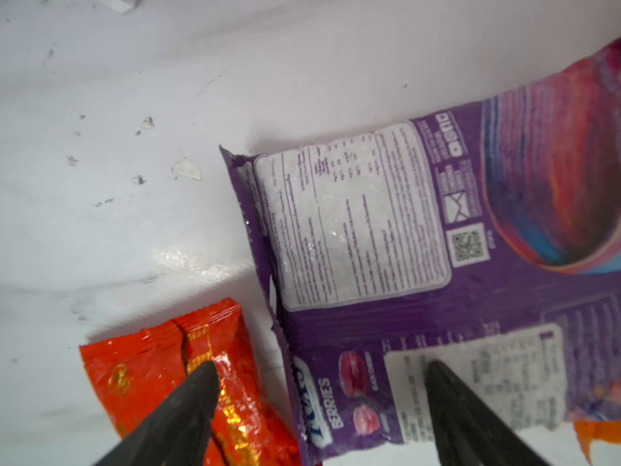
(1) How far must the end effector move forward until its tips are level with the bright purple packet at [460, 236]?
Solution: 1.4 cm.
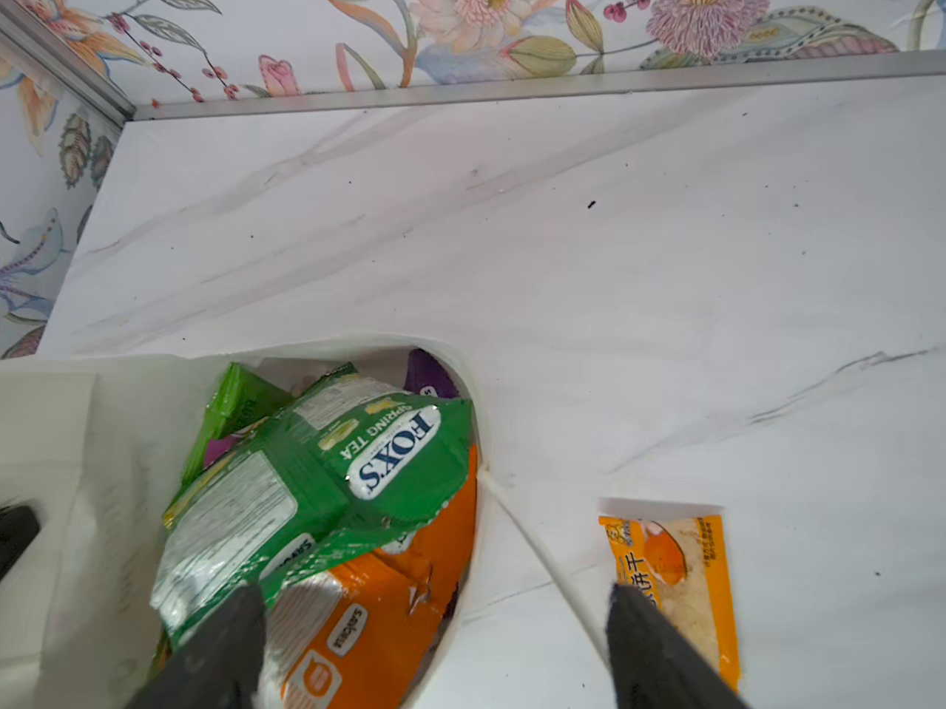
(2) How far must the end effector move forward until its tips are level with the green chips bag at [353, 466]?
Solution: 8.9 cm.
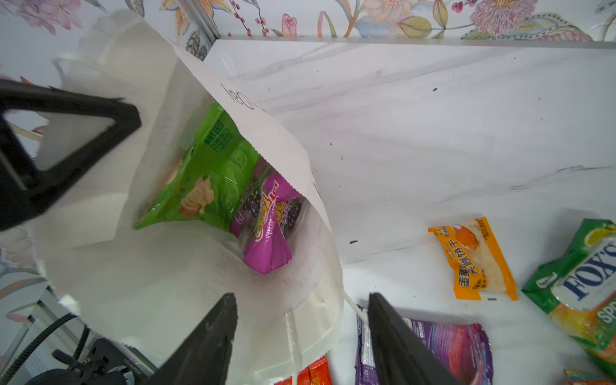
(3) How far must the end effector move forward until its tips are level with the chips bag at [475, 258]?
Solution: 14.1 cm.
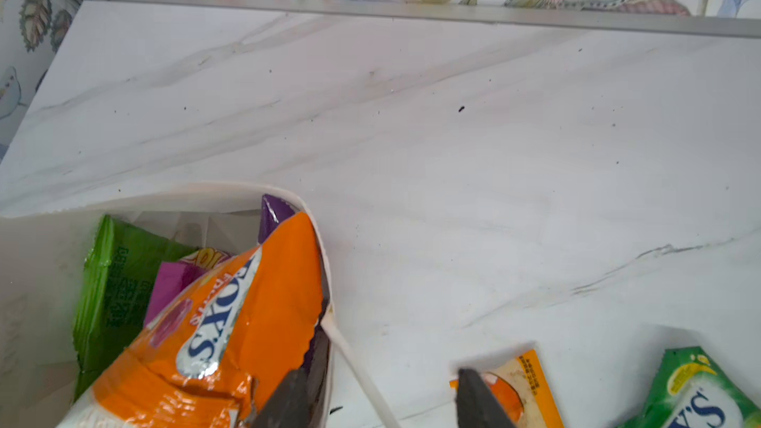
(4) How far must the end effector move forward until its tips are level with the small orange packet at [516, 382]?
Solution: 13.0 cm.
